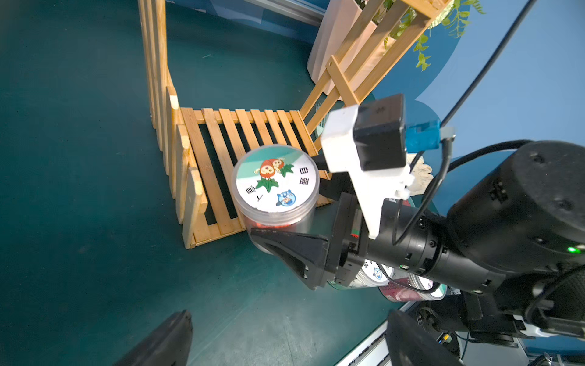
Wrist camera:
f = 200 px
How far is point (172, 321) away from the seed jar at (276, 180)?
It comes to 13.5 centimeters.
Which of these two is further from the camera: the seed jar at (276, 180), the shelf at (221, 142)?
The shelf, by depth.
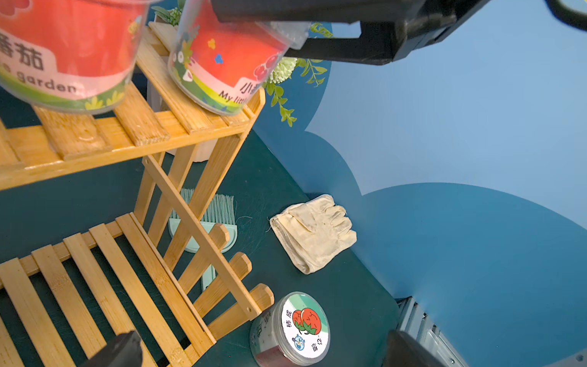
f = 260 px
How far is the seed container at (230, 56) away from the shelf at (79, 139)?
It comes to 7.8 centimeters.
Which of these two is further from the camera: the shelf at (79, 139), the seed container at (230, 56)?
The seed container, by depth.
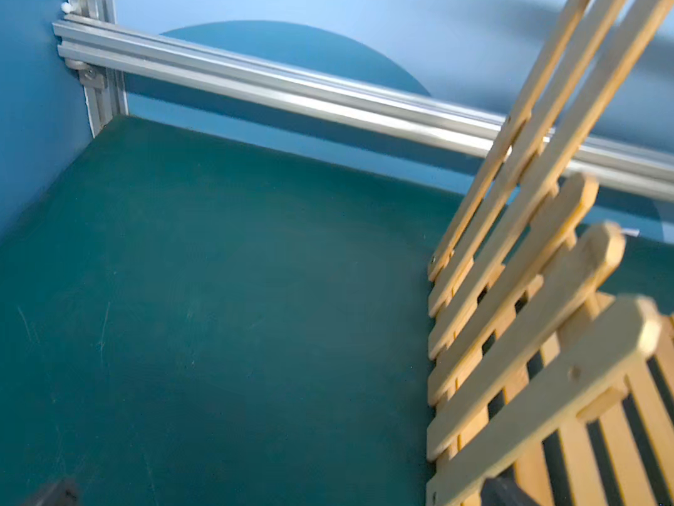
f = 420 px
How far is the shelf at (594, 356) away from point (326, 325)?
It comes to 18.6 centimeters.
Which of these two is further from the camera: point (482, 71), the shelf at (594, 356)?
Point (482, 71), by depth.
